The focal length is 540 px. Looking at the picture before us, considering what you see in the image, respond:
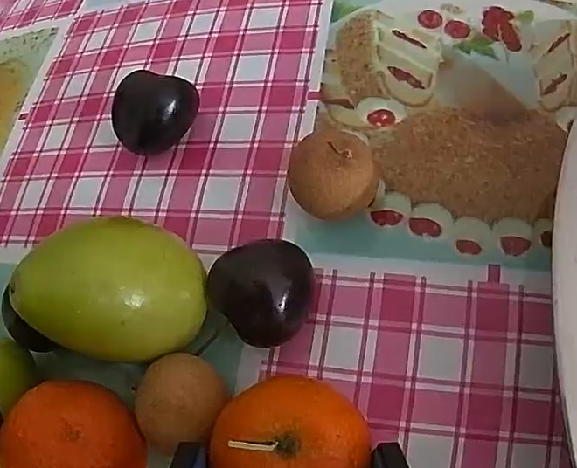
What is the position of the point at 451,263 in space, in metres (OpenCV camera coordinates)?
(0.045, 0.007, 0.145)

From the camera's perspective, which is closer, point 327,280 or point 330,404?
point 330,404

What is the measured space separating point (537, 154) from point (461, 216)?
0.035m

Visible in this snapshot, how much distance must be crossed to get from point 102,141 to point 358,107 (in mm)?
95

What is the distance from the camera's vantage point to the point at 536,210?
145mm

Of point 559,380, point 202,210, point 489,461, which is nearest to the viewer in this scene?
point 559,380

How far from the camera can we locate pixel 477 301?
0.138 m

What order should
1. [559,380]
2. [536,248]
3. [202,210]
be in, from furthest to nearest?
[202,210], [536,248], [559,380]

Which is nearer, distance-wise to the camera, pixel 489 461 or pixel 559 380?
pixel 559 380

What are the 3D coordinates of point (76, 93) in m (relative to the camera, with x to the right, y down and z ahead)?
(-0.088, -0.061, 0.209)

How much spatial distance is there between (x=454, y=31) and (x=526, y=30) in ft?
0.090

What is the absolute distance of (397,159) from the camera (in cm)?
16.2

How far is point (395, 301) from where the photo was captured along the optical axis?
0.144 meters

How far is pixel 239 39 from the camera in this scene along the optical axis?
199 mm

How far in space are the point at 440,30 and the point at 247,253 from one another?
0.112m

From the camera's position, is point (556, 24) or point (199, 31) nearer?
point (556, 24)

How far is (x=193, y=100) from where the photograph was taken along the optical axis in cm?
17.2

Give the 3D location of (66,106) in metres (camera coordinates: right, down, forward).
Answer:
(-0.092, -0.056, 0.207)

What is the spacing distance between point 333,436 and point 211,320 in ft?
0.184

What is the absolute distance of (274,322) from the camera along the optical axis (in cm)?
13.3

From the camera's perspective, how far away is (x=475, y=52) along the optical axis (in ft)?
0.569

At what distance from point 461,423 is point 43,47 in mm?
239

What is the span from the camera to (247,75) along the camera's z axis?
0.190 metres
